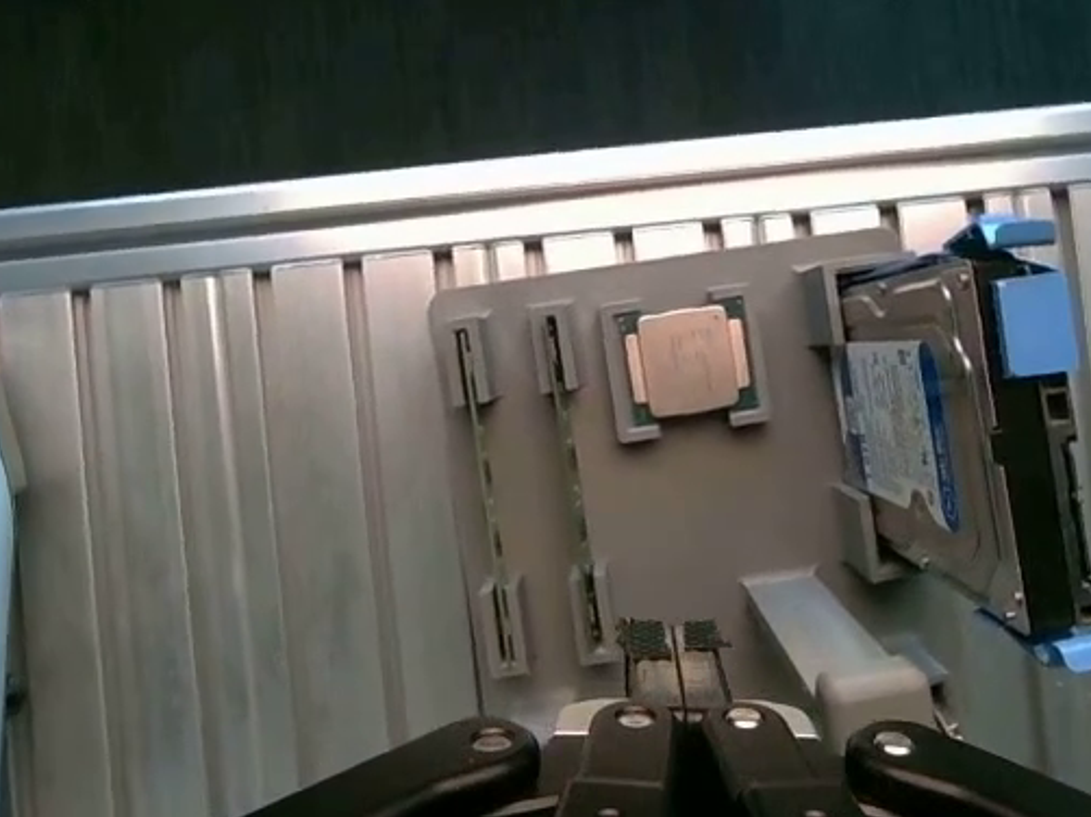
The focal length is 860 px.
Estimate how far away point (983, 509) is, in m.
0.236
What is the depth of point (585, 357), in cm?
36.7
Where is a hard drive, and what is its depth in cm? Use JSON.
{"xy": [959, 353], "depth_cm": 23.8}
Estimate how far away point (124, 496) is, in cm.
36.9
